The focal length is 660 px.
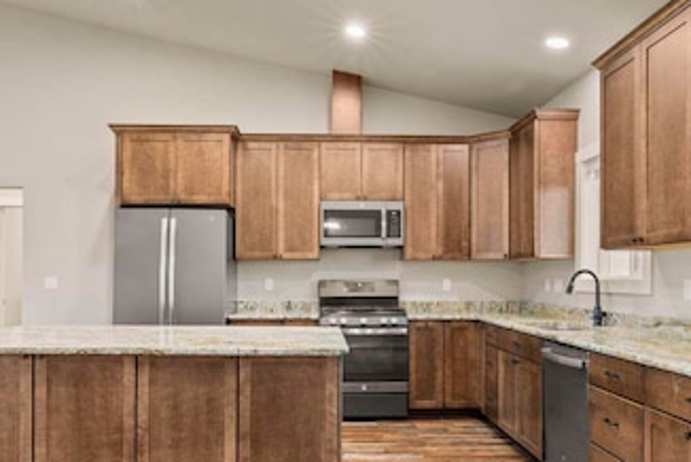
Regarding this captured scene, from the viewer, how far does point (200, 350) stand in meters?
3.05

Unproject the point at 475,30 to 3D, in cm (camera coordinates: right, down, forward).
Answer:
(89, -137, 461)

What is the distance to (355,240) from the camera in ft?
19.3

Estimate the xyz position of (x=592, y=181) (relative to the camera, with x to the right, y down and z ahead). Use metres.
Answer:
(1.86, -0.37, 5.00)

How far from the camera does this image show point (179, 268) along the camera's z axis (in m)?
5.38

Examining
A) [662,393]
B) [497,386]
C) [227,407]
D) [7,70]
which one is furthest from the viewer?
[7,70]

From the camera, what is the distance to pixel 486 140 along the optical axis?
232 inches

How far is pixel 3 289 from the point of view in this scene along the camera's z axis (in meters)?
7.48

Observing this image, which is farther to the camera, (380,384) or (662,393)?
(380,384)

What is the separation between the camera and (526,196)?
5412 mm

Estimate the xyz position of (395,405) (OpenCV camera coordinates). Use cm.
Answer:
(42, 148, 550)

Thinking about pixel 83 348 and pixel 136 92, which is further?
pixel 136 92

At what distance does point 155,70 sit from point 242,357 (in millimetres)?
3899

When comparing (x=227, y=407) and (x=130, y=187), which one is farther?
(x=130, y=187)

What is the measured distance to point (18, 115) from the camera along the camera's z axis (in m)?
6.15

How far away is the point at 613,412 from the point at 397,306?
10.6 ft

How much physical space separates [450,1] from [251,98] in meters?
2.53

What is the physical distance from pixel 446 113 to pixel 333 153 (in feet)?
4.01

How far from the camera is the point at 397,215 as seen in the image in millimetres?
5910

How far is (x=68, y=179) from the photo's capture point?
20.1 feet

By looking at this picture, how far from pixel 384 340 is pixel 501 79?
7.74 feet

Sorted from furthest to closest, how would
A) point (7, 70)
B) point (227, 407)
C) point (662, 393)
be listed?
point (7, 70)
point (227, 407)
point (662, 393)

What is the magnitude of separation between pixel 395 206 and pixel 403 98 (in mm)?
1152
